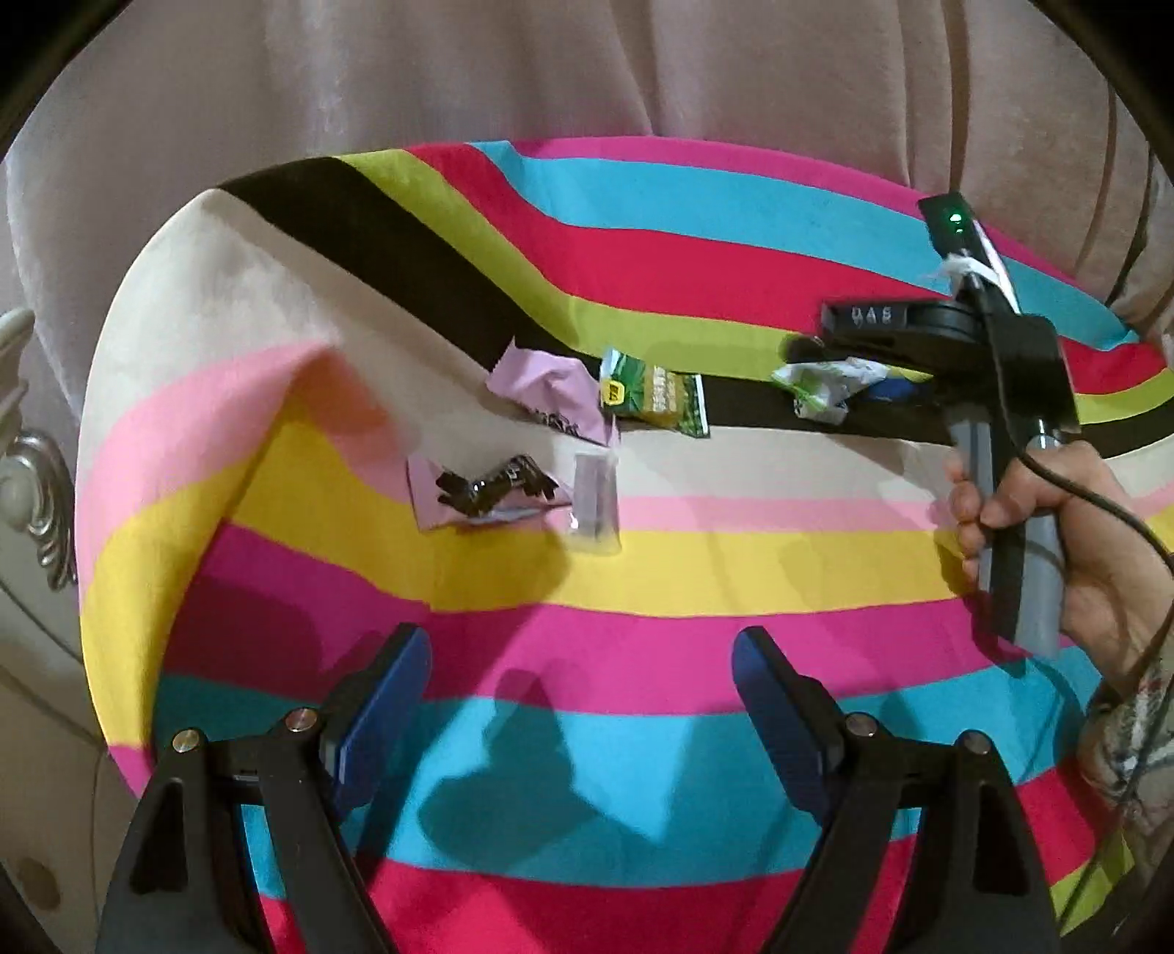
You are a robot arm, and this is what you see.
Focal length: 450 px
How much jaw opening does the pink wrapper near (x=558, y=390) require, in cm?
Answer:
3.6 cm.
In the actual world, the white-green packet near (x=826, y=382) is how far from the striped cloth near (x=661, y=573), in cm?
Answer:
17.7 cm.
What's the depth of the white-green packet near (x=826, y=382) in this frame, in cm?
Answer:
25.5 cm.
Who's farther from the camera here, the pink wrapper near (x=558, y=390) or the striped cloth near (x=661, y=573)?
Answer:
The pink wrapper.
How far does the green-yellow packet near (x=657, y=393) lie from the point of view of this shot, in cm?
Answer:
25.7 cm.
